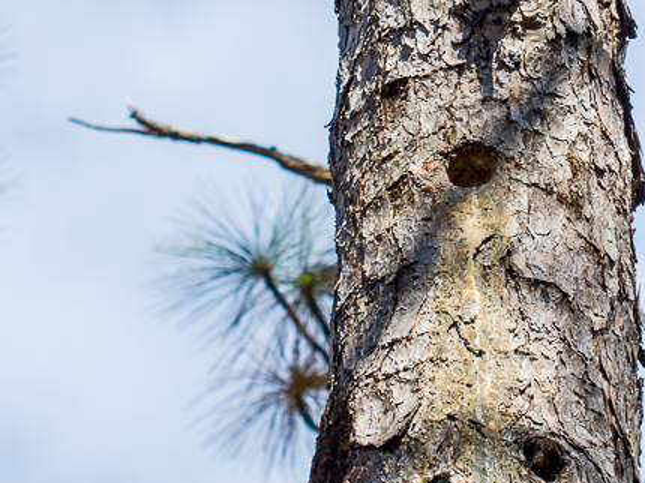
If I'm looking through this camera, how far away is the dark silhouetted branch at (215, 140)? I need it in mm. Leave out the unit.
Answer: 1818
